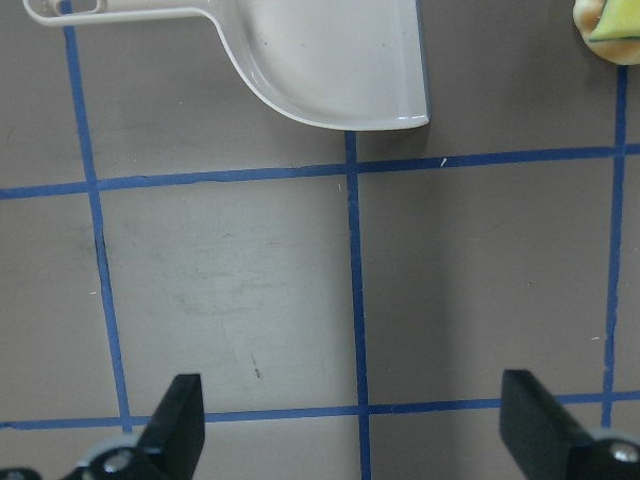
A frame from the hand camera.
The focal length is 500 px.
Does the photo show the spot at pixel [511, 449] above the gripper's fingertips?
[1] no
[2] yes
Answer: 1
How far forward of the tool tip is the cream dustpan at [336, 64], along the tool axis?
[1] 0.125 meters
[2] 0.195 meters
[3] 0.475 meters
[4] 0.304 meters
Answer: 4
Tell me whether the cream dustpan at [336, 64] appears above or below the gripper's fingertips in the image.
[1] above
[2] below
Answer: 1
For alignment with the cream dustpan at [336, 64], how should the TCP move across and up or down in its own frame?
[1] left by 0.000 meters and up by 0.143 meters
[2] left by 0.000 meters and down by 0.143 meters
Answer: 1
